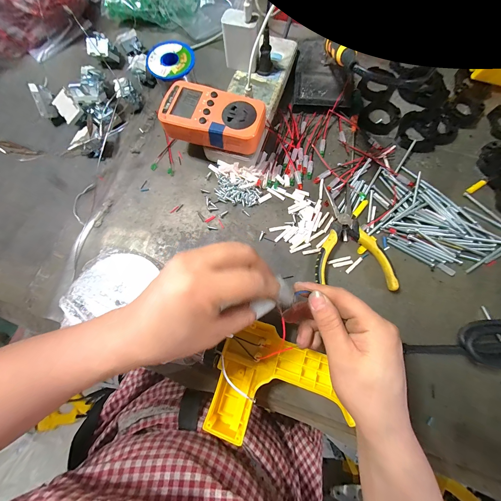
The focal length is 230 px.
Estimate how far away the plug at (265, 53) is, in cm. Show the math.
Opposite edges: (267, 24), (260, 75)
Real span ~ 7.2 cm
Span in the image = sqrt((267 - 260)**2 + (75 - 24)**2) = 51 px
Depth = focal length * real span / span in the image = 230 * 7.2 / 51 = 32.5 cm
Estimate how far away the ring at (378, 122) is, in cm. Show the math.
Opposite edges: (358, 117), (400, 117)
Real span ~ 6.6 cm
Span in the image = 400 - 358 = 42 px
Depth = focal length * real span / span in the image = 230 * 6.6 / 42 = 36.1 cm
